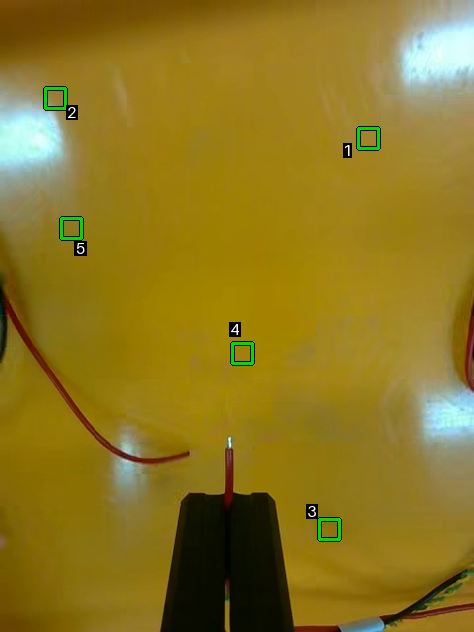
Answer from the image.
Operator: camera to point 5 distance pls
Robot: 11.9 centimeters.
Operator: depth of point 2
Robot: 10.7 centimeters.
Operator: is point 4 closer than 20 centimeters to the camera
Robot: Yes.
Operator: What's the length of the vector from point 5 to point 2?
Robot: 3.6 centimeters.
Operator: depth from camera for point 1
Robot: 11.0 centimeters.
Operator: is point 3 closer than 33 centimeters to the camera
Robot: Yes.
